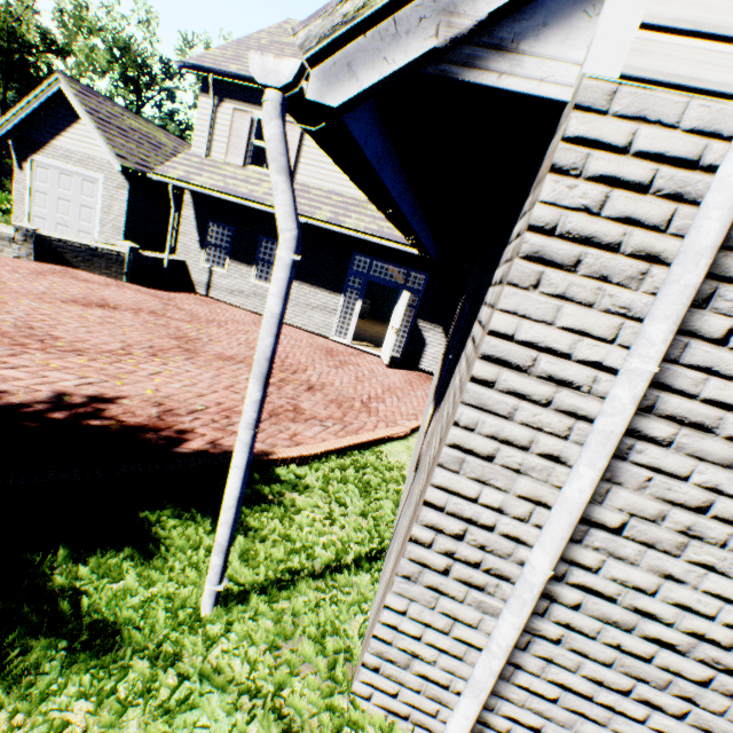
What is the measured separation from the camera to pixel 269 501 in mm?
3738

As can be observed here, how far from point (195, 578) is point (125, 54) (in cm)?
5200

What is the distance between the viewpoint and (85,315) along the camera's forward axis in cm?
708

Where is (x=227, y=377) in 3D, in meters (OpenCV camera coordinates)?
(-2.46, 0.19, 6.47)

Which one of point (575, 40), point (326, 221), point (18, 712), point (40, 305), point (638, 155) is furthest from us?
point (326, 221)

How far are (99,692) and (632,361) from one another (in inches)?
121

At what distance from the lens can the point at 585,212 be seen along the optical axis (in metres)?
1.50

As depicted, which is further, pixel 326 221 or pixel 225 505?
pixel 326 221

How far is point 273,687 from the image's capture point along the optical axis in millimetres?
2258

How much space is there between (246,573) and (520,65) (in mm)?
3536

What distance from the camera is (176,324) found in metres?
8.56

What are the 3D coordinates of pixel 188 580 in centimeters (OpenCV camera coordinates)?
(-129, 154, 265)

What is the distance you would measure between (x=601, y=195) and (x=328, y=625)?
308 centimetres

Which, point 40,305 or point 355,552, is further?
point 40,305

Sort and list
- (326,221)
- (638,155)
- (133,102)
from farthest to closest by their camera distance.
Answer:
(133,102) > (326,221) > (638,155)

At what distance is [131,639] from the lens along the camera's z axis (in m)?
2.23

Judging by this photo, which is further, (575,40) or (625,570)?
(625,570)

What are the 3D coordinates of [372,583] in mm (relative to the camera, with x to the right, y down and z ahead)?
(56, 1923, 3248)

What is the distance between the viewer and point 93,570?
2527 millimetres

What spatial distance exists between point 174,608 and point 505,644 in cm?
206

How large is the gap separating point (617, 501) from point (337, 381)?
687 cm

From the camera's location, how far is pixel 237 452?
7.16 ft

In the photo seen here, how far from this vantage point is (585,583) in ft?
5.89
